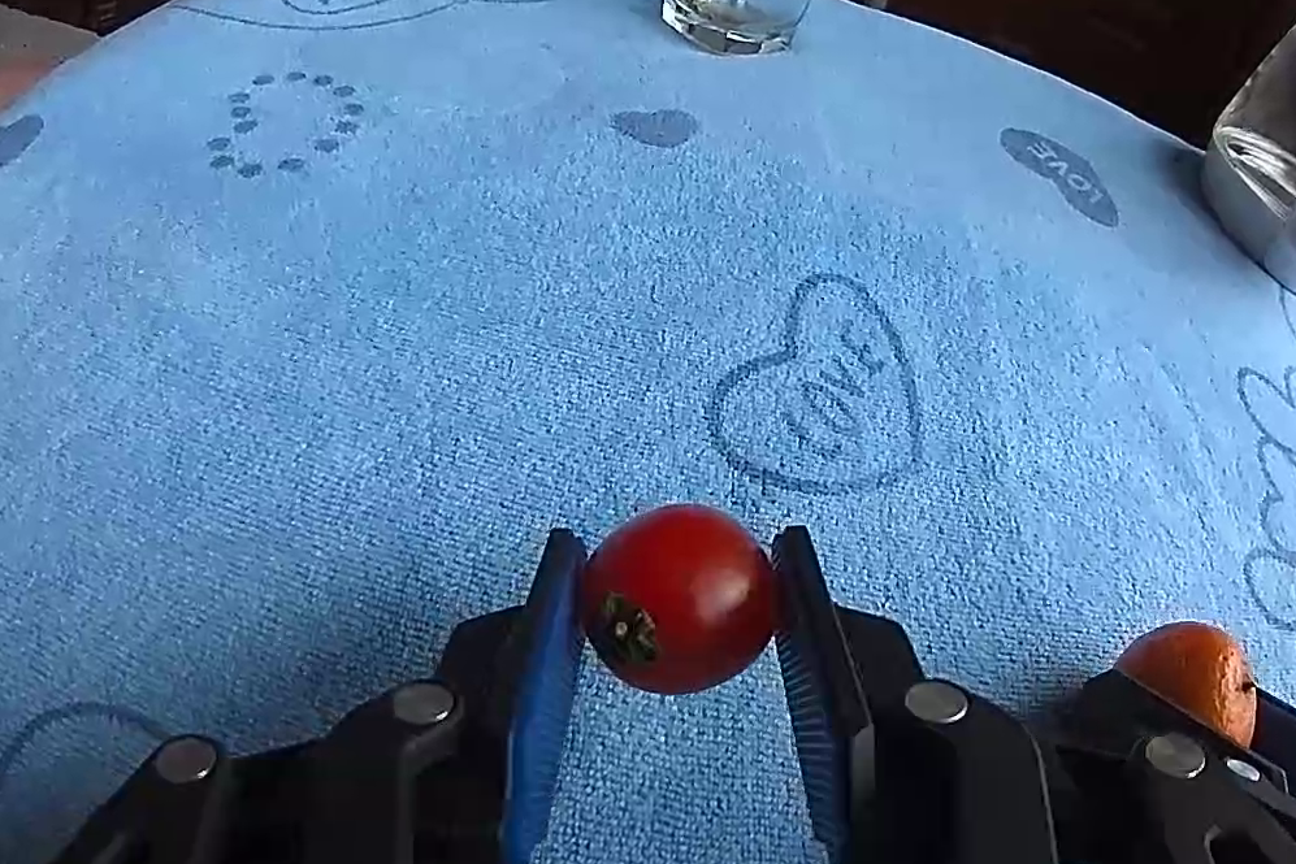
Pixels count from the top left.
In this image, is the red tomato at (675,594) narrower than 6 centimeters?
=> Yes
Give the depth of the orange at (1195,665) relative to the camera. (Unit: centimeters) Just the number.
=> 13.2
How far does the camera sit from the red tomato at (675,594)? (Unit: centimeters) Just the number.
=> 10.4
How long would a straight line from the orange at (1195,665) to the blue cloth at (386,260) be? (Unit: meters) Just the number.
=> 0.215
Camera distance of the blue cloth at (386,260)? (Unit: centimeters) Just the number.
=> 19.9
